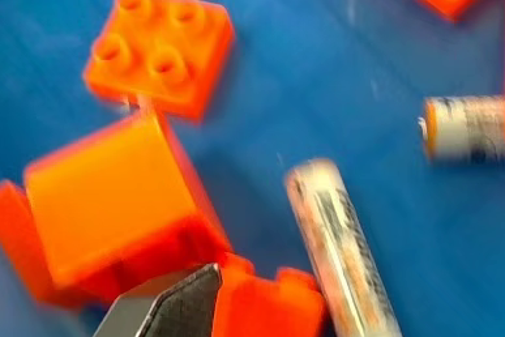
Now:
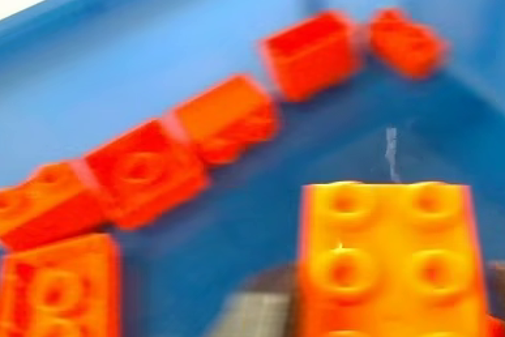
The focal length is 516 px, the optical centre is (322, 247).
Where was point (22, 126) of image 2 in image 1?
out of view
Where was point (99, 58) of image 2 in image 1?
out of view
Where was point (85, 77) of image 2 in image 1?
out of view
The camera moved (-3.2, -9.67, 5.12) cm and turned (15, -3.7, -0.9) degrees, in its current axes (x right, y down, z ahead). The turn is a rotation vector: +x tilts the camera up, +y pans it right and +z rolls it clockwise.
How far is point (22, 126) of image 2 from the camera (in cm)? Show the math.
Same point in image 1: out of view, so can't triangulate
Depth ≈ 17.7 cm
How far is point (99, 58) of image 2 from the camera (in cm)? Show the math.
Same point in image 1: out of view, so can't triangulate
Depth ≈ 18.3 cm
